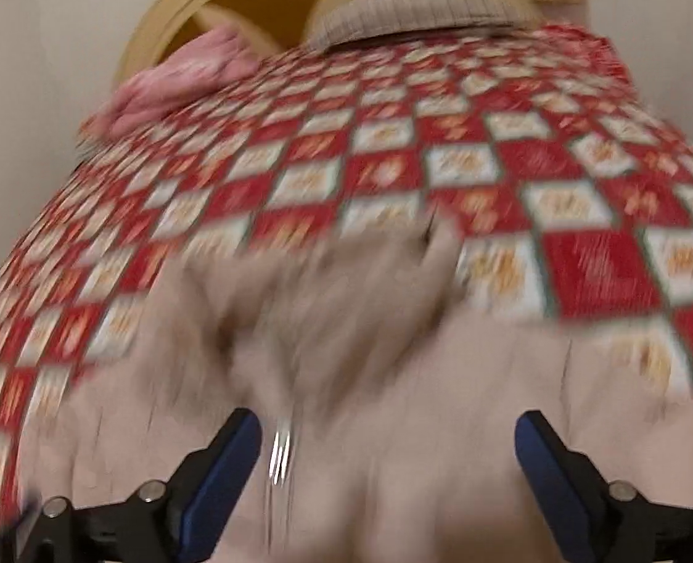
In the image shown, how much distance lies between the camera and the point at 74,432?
242mm

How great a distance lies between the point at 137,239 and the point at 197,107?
2.069ft

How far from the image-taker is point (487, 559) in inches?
5.04

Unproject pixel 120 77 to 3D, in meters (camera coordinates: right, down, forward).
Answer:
(-1.053, -0.948, 1.328)

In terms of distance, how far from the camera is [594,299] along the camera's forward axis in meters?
0.242

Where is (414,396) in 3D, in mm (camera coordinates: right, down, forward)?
(39, 66, 209)

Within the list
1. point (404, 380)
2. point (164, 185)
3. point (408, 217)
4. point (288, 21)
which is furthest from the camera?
point (288, 21)

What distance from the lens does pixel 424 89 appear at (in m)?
0.613

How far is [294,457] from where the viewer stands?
0.668 feet

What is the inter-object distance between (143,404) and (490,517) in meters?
0.247

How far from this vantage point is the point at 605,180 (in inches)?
12.99

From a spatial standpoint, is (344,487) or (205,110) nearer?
(344,487)

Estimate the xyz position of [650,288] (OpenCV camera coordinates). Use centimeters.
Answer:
(23.9, 0.0, 23.1)

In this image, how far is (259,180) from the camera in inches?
18.85

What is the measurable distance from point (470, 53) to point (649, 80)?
3.813 feet

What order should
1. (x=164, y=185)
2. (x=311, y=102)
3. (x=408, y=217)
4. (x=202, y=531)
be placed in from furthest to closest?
(x=311, y=102)
(x=164, y=185)
(x=408, y=217)
(x=202, y=531)

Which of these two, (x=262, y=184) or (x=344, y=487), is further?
(x=262, y=184)

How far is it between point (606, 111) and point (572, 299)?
1.428ft

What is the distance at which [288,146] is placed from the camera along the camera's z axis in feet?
1.748

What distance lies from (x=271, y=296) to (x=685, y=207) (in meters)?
0.412

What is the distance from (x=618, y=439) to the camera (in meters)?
0.147

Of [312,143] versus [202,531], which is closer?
[202,531]

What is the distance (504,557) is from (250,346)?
0.622ft
